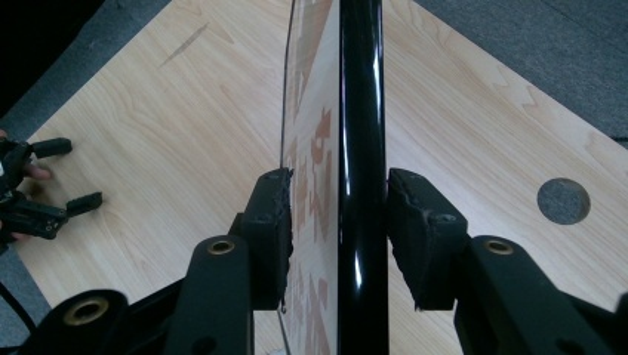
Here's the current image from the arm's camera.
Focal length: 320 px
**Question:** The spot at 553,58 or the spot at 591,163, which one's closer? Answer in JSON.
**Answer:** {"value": "spot at 591,163"}

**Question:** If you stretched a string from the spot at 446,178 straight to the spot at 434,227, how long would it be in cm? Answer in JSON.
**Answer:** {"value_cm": 30.9}

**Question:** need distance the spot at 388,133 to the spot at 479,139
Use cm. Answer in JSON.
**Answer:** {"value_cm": 10.0}

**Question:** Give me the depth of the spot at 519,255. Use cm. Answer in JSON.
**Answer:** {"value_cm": 6.9}

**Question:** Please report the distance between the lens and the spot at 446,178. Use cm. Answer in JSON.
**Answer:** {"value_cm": 35.8}

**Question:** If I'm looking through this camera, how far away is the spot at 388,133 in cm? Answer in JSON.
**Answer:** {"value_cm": 37.8}

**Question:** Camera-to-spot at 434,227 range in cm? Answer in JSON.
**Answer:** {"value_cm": 7.4}

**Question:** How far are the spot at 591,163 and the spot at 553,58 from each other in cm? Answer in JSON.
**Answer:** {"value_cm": 91.1}

